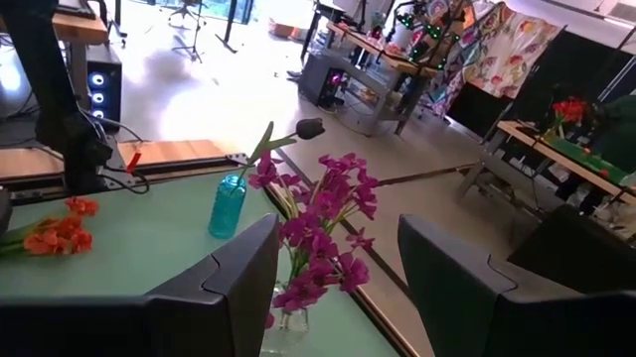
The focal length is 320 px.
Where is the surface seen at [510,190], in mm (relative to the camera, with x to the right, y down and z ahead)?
(1744, 140, 2893)

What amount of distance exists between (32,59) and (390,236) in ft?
6.87

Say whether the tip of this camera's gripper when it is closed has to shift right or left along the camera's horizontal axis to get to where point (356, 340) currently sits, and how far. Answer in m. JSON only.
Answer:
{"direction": "right", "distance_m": 0.059}

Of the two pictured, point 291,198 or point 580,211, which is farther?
point 580,211

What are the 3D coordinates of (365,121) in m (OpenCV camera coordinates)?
(0.547, -0.608, 3.645)

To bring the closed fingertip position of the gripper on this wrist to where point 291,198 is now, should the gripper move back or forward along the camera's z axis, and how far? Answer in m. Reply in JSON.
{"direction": "forward", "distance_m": 0.285}

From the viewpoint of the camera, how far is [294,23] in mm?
4856

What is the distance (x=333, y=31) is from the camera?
3.98 meters

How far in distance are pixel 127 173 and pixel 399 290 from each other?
63.41 inches

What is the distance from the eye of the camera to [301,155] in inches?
109.01

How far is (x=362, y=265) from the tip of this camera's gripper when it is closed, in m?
0.21

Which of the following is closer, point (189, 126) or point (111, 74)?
point (111, 74)

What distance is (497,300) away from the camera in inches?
2.37

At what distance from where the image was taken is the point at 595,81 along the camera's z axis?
12.561 ft

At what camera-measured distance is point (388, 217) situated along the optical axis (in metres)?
2.43

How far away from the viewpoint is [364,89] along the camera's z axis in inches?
147.54

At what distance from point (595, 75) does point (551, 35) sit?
0.74m

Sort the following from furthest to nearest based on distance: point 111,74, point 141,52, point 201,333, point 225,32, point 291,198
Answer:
point 225,32
point 141,52
point 111,74
point 291,198
point 201,333

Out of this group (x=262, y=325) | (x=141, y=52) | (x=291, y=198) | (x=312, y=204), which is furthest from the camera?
(x=141, y=52)

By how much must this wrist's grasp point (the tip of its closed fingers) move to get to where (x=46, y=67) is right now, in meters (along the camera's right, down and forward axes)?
(-0.392, -0.170, 0.342)

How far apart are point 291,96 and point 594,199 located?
2.96m

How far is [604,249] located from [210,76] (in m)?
3.59

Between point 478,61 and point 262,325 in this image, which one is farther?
point 478,61

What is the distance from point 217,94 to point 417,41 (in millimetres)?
2208

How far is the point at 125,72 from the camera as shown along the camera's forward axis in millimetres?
2870

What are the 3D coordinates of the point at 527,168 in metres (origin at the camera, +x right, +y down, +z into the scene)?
(1.795, -0.062, 2.735)

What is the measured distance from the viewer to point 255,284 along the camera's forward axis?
0.07 m
